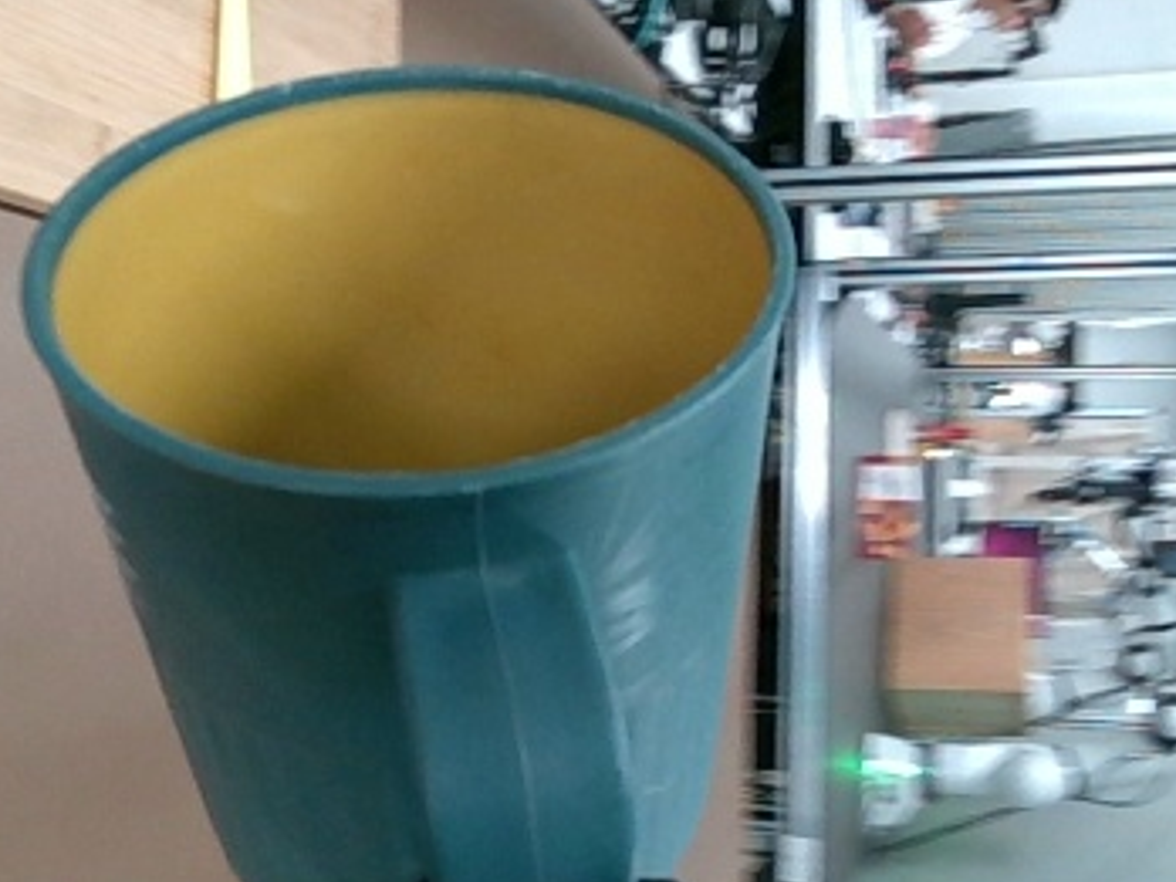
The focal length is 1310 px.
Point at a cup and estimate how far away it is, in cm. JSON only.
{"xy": [403, 349], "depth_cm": 18.1}
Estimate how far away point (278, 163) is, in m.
0.160
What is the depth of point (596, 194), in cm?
16.8
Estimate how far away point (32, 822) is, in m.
0.477
